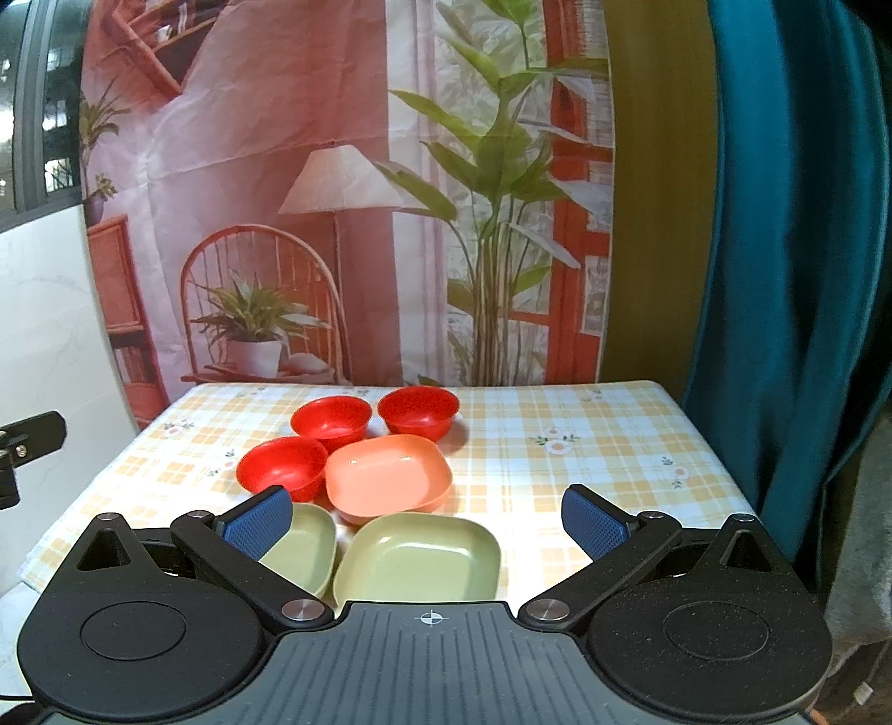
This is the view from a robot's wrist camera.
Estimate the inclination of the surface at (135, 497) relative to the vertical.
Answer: approx. 90°
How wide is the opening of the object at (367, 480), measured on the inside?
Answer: approx. 14.7cm
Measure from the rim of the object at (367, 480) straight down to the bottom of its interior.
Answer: approx. 2.9cm
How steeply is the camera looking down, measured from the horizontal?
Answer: approx. 24°
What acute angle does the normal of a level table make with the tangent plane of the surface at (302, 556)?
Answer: approx. 83°
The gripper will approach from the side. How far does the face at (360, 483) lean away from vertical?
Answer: approx. 81°
